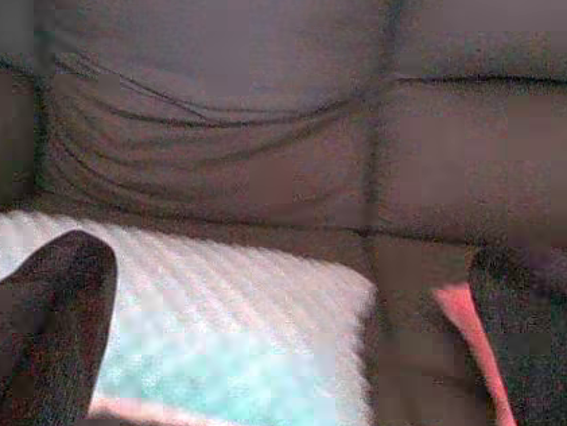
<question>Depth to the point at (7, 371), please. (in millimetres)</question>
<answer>~59mm</answer>
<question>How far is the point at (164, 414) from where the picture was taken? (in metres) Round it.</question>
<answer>~0.43m</answer>
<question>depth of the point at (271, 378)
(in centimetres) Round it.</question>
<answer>~43cm</answer>
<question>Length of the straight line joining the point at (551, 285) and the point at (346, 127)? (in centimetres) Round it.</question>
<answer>~77cm</answer>
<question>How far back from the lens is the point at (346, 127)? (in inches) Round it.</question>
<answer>~33in</answer>
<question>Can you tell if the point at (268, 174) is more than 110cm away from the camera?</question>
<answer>no</answer>
